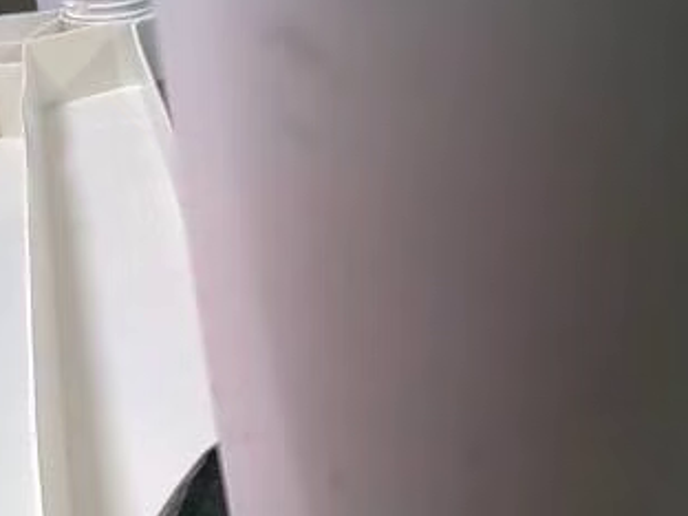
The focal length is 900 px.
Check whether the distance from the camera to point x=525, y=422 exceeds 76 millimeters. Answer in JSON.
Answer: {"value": false}
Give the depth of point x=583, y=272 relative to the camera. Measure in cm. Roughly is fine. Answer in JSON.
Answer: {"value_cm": 4}
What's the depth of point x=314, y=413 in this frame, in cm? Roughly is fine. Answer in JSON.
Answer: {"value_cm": 5}
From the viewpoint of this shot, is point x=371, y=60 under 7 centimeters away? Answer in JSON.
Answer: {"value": true}
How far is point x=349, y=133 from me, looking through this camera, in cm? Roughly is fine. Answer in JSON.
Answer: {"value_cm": 5}
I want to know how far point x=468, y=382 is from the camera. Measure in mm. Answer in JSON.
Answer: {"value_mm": 48}
